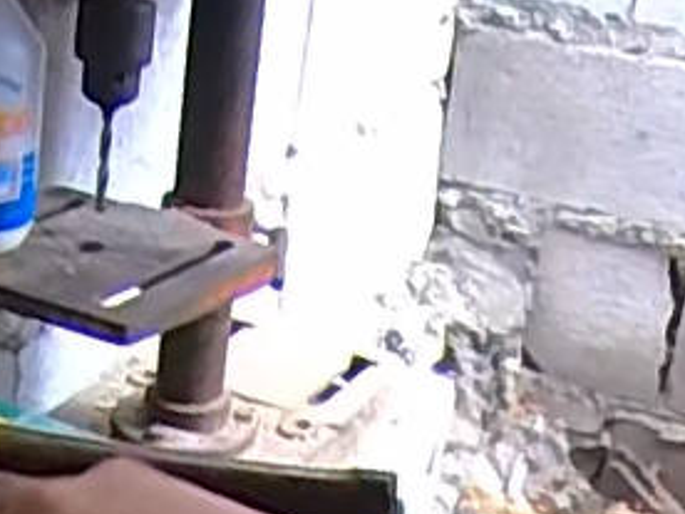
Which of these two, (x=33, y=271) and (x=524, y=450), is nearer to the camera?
(x=33, y=271)

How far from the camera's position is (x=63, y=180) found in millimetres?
968

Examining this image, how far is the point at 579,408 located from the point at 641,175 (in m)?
0.29

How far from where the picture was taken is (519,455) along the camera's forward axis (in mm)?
1641

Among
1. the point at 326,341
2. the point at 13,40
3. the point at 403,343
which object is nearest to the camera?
the point at 13,40

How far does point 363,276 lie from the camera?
1.55 metres

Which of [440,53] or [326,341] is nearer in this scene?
[326,341]

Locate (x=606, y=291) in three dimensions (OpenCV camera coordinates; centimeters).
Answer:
(31.1, 4.1, 164.7)

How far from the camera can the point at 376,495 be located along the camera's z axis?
20.18 inches

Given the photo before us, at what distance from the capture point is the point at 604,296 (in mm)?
1648

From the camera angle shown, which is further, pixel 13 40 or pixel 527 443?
pixel 527 443

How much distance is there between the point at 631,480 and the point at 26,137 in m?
1.08

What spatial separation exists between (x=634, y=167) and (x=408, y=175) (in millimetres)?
262

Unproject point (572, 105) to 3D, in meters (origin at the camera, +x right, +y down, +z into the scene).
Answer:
(0.274, -0.180, 1.663)

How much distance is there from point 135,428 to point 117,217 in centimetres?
16.2

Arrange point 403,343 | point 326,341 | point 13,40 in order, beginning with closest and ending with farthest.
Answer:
point 13,40, point 326,341, point 403,343

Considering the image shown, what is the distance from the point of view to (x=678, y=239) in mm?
1606

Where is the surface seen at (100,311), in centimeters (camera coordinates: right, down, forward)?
(-12.3, 2.8, 72.1)

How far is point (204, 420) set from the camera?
945mm

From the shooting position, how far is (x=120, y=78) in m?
0.77

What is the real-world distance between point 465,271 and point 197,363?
32.31 inches

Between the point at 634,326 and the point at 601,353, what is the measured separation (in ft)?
0.17

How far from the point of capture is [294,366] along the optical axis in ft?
4.47
